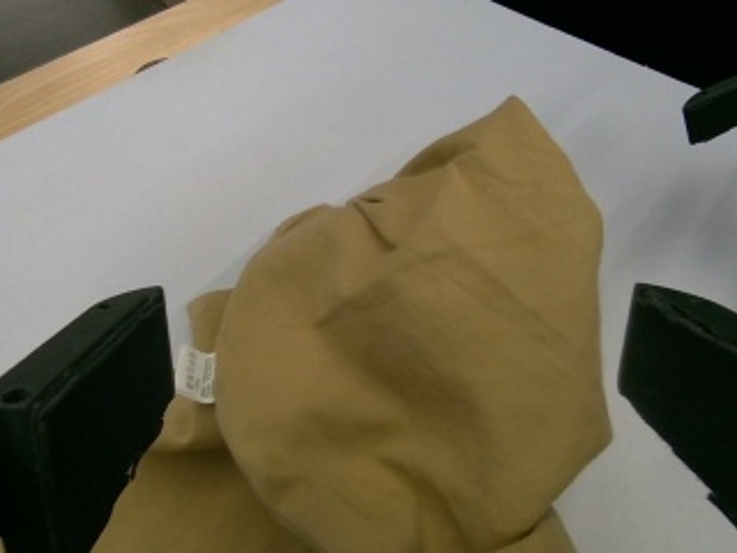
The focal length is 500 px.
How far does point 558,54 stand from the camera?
0.405 metres

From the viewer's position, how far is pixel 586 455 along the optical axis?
0.450 ft

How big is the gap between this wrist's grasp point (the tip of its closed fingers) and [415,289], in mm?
38

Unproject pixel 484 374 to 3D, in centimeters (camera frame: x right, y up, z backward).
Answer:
(3.1, -2.7, -13.8)

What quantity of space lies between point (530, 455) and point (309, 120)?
0.276m

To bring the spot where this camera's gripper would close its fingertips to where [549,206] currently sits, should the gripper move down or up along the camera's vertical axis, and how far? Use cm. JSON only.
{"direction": "up", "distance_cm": 2.9}

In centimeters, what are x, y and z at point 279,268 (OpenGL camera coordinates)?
(-3.4, 0.3, -19.0)

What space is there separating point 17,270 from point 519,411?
0.875ft

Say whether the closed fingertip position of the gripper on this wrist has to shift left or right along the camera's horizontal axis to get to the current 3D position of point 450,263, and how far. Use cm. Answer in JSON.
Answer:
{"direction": "right", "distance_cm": 2.0}

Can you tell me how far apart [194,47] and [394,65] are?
0.522 feet

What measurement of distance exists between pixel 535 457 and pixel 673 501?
0.424ft

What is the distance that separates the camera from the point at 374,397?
160 millimetres

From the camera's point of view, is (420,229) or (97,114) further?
(97,114)

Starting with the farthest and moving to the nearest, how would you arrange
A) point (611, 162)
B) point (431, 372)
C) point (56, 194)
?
point (611, 162), point (56, 194), point (431, 372)

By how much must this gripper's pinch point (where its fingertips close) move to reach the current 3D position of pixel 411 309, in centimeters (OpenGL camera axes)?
(0.9, -0.2, -3.6)

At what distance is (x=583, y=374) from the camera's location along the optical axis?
138 millimetres

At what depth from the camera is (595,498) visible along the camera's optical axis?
0.700 feet

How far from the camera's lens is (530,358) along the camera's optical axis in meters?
0.138

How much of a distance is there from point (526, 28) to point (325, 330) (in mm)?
370

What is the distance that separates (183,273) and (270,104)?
0.494ft

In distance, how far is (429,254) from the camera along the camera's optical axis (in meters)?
0.152

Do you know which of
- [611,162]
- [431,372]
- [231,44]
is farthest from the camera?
[231,44]

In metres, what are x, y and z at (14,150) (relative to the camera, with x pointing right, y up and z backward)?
(-0.230, 0.082, -0.312)

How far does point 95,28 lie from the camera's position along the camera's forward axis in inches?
57.99

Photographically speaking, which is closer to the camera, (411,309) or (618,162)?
(411,309)

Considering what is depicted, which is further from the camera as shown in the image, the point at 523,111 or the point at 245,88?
the point at 245,88

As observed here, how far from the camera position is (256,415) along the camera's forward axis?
15.8cm
